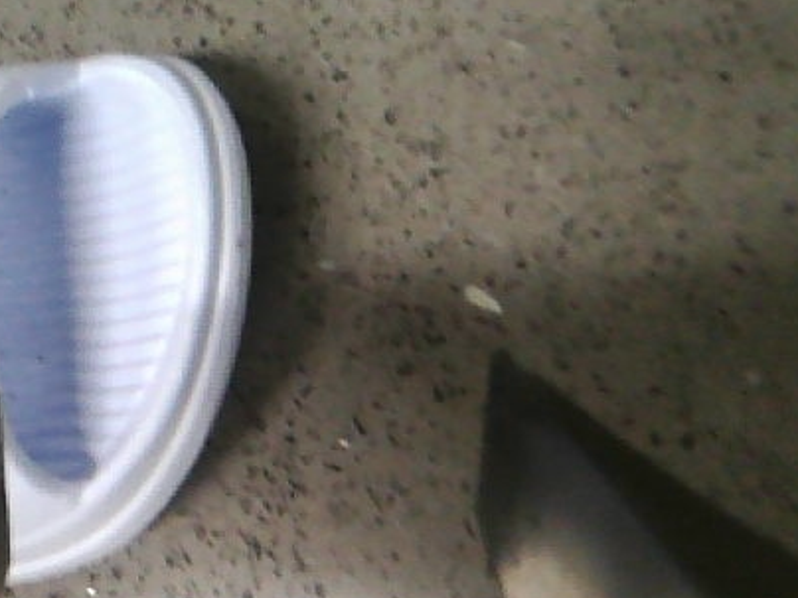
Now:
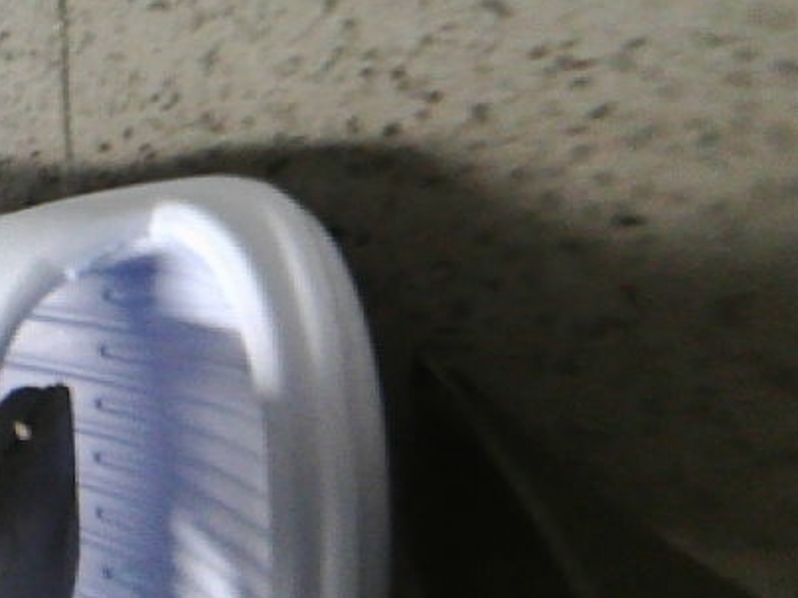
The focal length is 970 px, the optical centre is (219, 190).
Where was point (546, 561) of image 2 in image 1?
on the gripper
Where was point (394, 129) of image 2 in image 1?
[207, 41]
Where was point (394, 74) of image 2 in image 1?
[208, 8]
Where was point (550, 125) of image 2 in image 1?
[305, 29]
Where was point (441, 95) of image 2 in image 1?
[239, 19]
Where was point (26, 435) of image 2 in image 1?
on the gripper
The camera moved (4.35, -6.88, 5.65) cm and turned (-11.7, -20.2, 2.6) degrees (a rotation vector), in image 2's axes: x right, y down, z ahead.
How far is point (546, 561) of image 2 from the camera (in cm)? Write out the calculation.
In image 1: it moves with the camera, so can't triangulate
Depth by eye ≈ 7.5 cm
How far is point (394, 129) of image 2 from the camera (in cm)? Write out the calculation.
In image 1: (207, 41)
Lens distortion: small
With the camera's turn undone = (207, 41) rotated by (11.7, 20.2, -2.6) degrees = (560, -197)
Shift in y = -197 - 129 = -326 px
Pixels from centre = -197 - 190 = -387 px
Depth = (focal length × move down - pixels from centre × move ahead) / shift = (970 × (-6.88) - (-387) × 5.65) / (-326) = (-6673.6 - (-2186.55)) / (-326) = -4487.05 / (-326) = 13.8 cm
